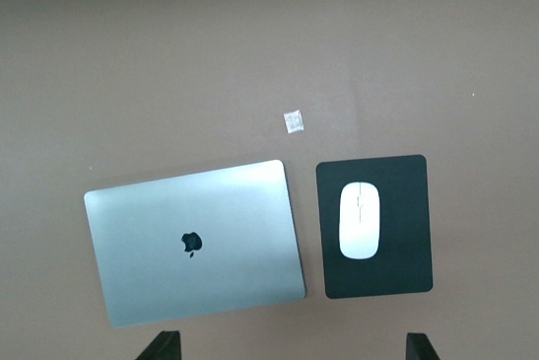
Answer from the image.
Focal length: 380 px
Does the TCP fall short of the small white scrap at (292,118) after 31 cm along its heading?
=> Yep
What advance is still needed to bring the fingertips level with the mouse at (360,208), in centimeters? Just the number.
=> 40.6
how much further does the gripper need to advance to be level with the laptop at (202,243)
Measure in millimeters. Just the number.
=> 399
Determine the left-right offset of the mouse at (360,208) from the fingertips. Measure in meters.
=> right by 0.071
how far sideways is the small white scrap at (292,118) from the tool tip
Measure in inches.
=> left by 1.1
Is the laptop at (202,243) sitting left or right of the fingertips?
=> left
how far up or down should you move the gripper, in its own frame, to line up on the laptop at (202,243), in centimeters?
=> down by 4.0
